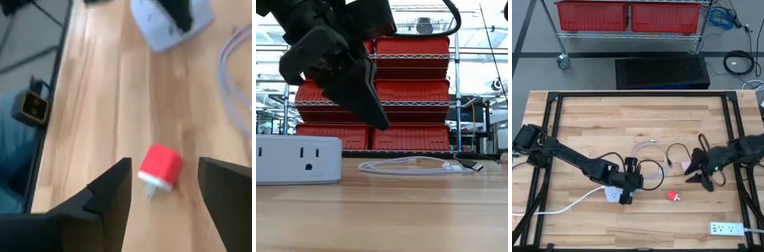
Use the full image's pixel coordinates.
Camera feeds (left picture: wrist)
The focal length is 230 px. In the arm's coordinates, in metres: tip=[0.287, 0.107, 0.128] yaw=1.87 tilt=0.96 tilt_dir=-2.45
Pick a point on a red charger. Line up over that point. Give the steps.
Red charger: at (157, 168)
Spot straight below the gripper: (220, 207)
Offset right in the picture ≈ -0.046 m
Offset up in the picture ≈ 0.034 m
Picture right, in the arm's axes = (cos(yaw), sin(yaw)) = (cos(1.87), sin(1.87)) = (-0.295, 0.956)
Picture up, in the arm's axes = (-sin(yaw), cos(yaw)) = (-0.956, -0.295)
Move = offset right × picture right + offset up × picture up = -0.046 × (-0.295, 0.956) + 0.034 × (-0.956, -0.295) = (-0.019, -0.054) m
Goal = tip + move = (0.287, 0.107) + (-0.019, -0.054) = (0.268, 0.053) m
Distance to move = √((-0.019)² + (-0.054)²) = 0.057 m
Lined up already (within 0.02 m)? 0.057 ≥ 0.02, so no
